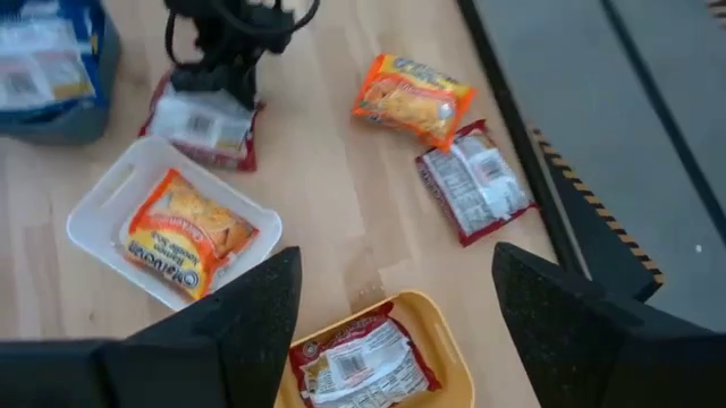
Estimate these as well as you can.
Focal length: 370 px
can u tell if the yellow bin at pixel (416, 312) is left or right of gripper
Right, that's it.
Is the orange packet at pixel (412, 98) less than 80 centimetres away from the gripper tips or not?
Yes.
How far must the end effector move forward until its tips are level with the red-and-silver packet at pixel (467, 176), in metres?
About 0.369 metres along the axis.
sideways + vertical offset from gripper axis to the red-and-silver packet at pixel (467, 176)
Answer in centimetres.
It's 12.7 centimetres to the right and 8.2 centimetres down.
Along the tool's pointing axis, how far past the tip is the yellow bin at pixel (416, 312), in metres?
Still 0.273 metres.
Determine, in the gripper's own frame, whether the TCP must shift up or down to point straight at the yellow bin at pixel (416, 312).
To aim directly at the yellow bin at pixel (416, 312), the end effector must shift, in its own frame, down.
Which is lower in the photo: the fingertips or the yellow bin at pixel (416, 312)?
The yellow bin at pixel (416, 312) is lower in the photo.
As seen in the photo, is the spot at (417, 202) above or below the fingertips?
The spot at (417, 202) appears above the fingertips in the photo.
